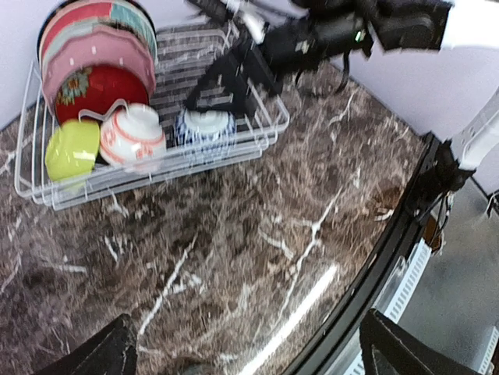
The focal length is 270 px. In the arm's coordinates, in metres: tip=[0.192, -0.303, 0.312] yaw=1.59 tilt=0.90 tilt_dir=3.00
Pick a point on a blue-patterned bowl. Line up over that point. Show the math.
Blue-patterned bowl: pixel (208, 132)
Spot straight below the gripper: (208, 317)
Error right in the picture ≈ -0.013 m
Error up in the picture ≈ 0.260 m
Picture right, in the arm's axes = (cos(yaw), sin(yaw)) = (cos(1.59), sin(1.59)) = (-0.019, 1.000)
Picture up, in the arm's axes = (-sin(yaw), cos(yaw)) = (-1.000, -0.019)
Move = error right × picture right + error up × picture up = -0.013 × (-0.019, 1.000) + 0.260 × (-1.000, -0.019) = (-0.260, -0.018) m
Goal = tip + move = (0.192, -0.303) + (-0.260, -0.018) = (-0.068, -0.321) m
Length of the move = √((-0.260)² + (-0.018)²) = 0.261 m
Already lined up (within 0.02 m)? 0.261 ≥ 0.02, so no
